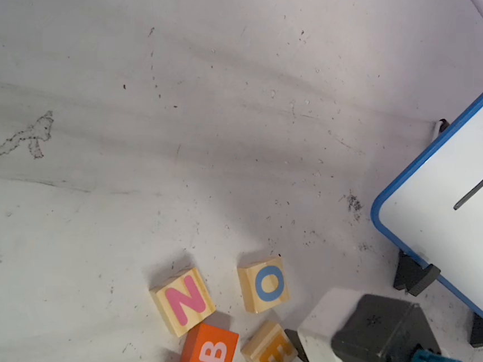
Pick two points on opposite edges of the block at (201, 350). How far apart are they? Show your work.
Physical span: about 3.2 cm
Edge pixels: (184, 346), (233, 359)
Span in pixels = sqrt((233 - 184)^2 + (359 - 346)^2) = 51 px
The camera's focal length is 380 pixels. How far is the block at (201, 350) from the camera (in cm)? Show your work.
Distance from the camera = focal length * physical span / span in pixels = 380 * 3.2 / 51 = 23.8 cm
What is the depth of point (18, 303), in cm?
19.7
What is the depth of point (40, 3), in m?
0.21
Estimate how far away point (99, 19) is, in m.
0.23
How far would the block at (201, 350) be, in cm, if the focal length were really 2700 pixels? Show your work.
Distance from the camera = focal length * physical span / span in pixels = 2700 * 3.2 / 51 = 169.4 cm
